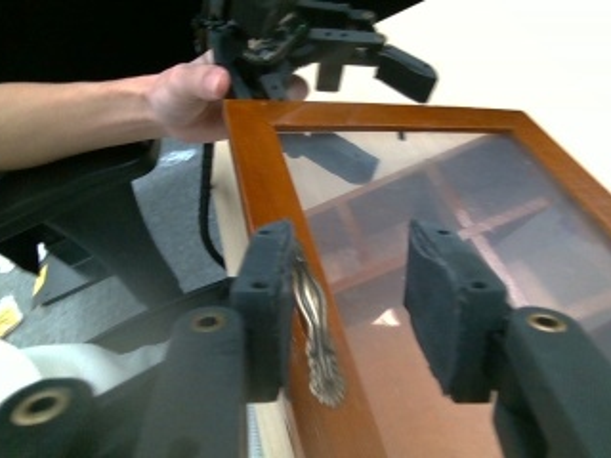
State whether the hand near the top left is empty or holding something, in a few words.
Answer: Holding something
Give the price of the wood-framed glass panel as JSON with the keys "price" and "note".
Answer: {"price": null, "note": "The photo doesn't show what the panel costs, so I can't tell."}
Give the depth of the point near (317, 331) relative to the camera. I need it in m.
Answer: 0.129m
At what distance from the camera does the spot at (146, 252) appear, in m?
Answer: 0.514m
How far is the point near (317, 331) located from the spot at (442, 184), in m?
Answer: 0.134m
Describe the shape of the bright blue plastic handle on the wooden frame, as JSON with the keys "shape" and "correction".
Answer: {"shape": "long and slender, with an ornate flared end", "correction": "The handle isn't bright blue plastic; it is silvery and looks metallic."}
